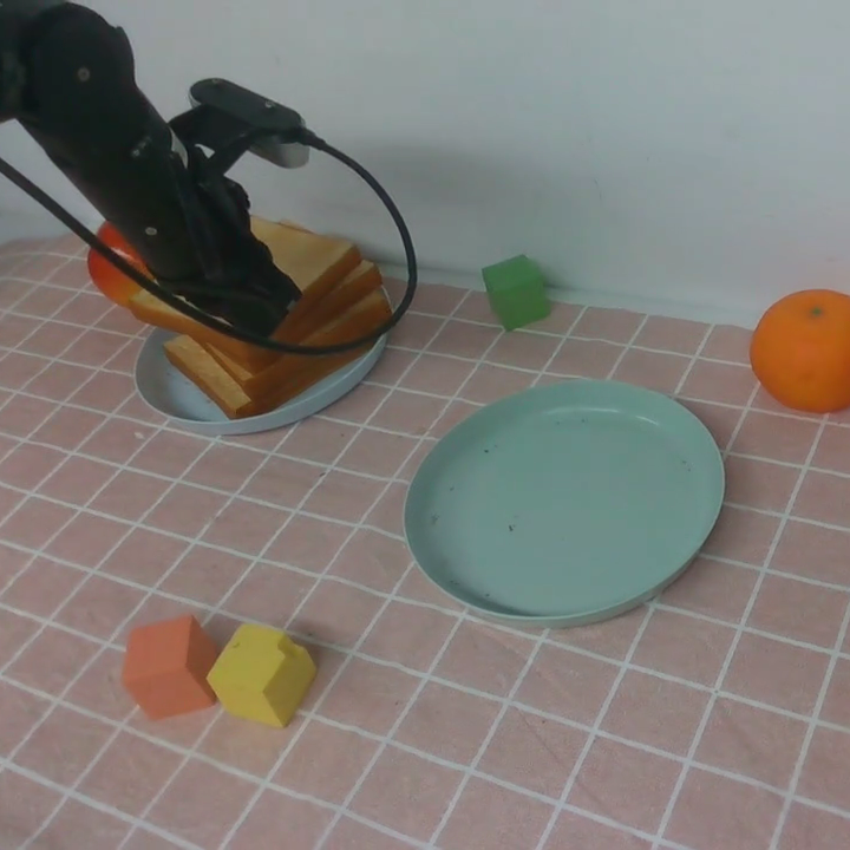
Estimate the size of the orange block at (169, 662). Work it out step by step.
Actual span ≈ 4.9 cm
Edge pixels: (159, 622), (182, 713)
Span in pixels = √((182 - 159)² + (713 - 622)²) = 94 px
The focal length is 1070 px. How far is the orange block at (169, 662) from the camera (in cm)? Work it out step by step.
Depth = focal length × actual span / span in pixels = 1070 × 4.9 / 94 = 55.8 cm
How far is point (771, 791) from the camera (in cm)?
48.1
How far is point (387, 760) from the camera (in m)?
0.53
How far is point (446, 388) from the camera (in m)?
0.73
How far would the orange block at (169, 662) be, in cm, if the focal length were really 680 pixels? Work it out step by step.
Depth = focal length × actual span / span in pixels = 680 × 4.9 / 94 = 35.4 cm
